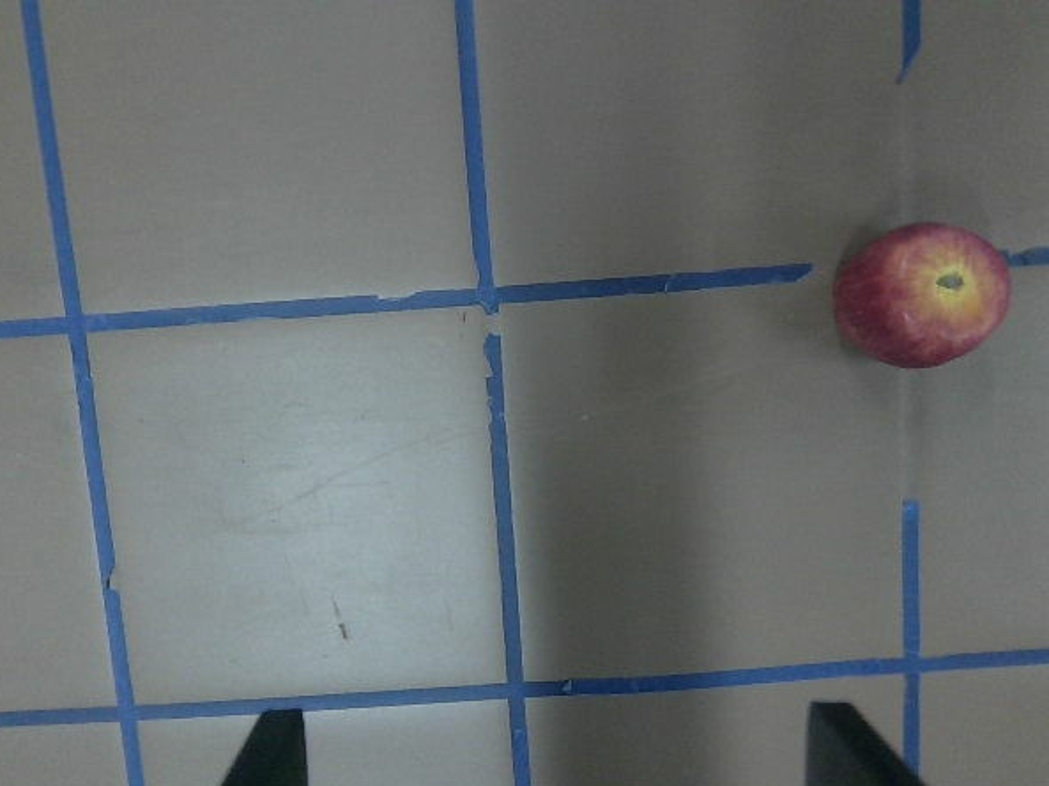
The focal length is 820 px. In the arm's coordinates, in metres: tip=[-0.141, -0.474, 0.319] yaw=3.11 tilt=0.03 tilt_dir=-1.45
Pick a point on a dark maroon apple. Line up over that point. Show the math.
Dark maroon apple: at (920, 296)
Going straight down, the gripper lands at: (515, 477)
Offset right in the picture ≈ 0.203 m
Offset up in the picture ≈ 0.096 m
Picture right, in the arm's axes = (cos(yaw), sin(yaw)) = (cos(3.11), sin(3.11)) = (-1.000, 0.032)
Picture up, in the arm's axes = (-sin(yaw), cos(yaw)) = (-0.032, -1.000)
Move = offset right * picture right + offset up * picture up = 0.203 * (-1.000, 0.032) + 0.096 * (-0.032, -1.000) = (-0.206, -0.090) m
Goal = tip + move = (-0.141, -0.474) + (-0.206, -0.090) = (-0.347, -0.564) m
Distance to move = sqrt((-0.206)^2 + (-0.090)^2) = 0.225 m
Lined up to begin with (within 0.02 m)? 0.225 >= 0.02, so no
